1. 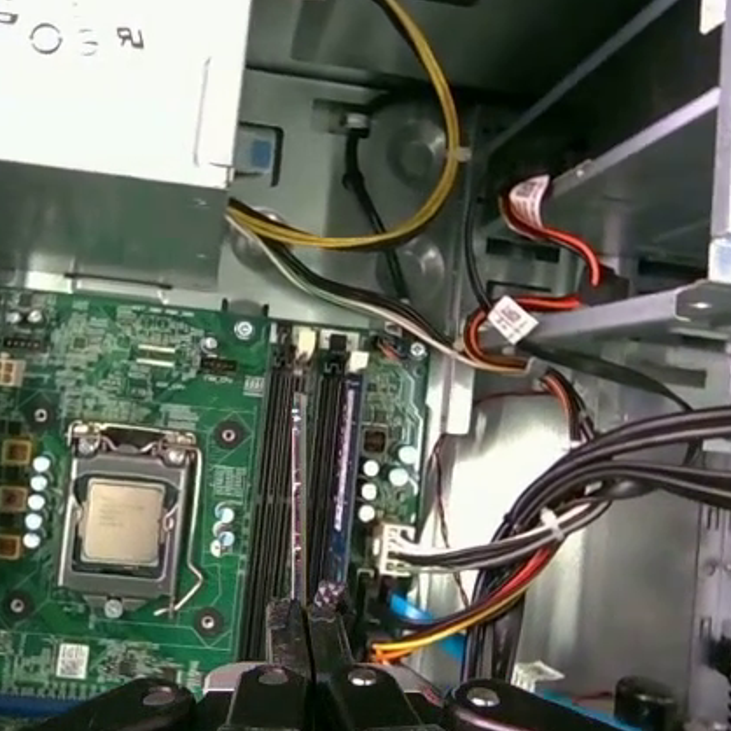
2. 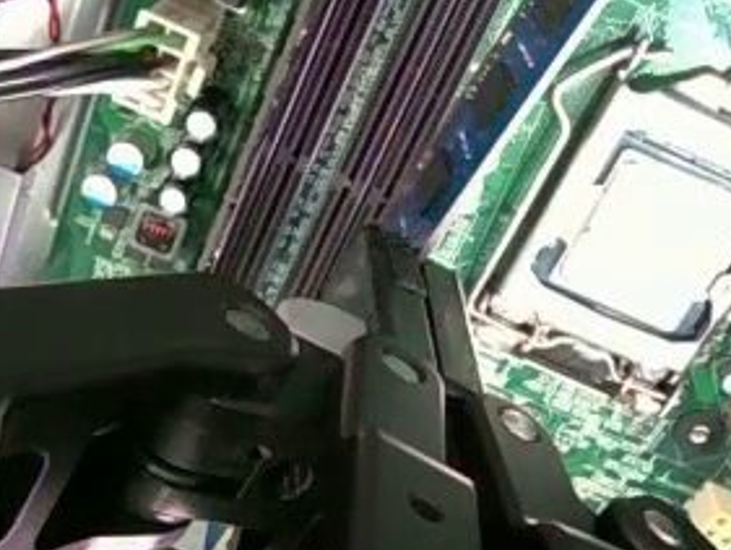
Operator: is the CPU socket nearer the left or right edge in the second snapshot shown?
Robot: Right
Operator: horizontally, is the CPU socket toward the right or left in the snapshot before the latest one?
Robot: Left
